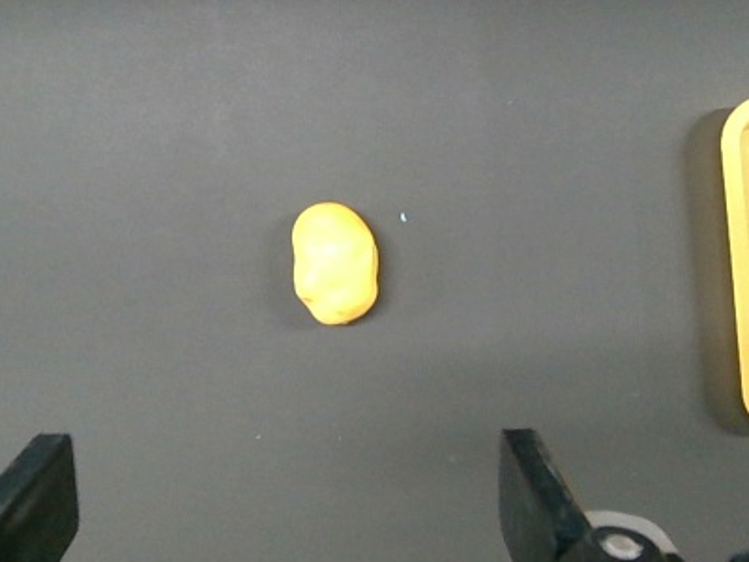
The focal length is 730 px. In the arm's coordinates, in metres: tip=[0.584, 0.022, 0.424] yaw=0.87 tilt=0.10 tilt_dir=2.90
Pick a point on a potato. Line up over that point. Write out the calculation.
Potato: at (334, 263)
Spot straight below the gripper: (347, 289)
Gap right in the picture: about -0.009 m
Gap up in the picture: about 0.020 m
Picture right, in the arm's axes = (cos(yaw), sin(yaw)) = (cos(0.87), sin(0.87)) = (0.645, 0.764)
Picture up, in the arm's axes = (-sin(yaw), cos(yaw)) = (-0.764, 0.645)
Move = gap right * picture right + gap up * picture up = -0.009 * (0.645, 0.764) + 0.020 * (-0.764, 0.645) = (-0.021, 0.006) m
Target = tip + move = (0.584, 0.022) + (-0.021, 0.006) = (0.563, 0.028) m
Length of the move = sqrt((-0.021)^2 + 0.006^2) = 0.022 m
Lined up to begin with (within 0.02 m)? 0.022 >= 0.02, so no
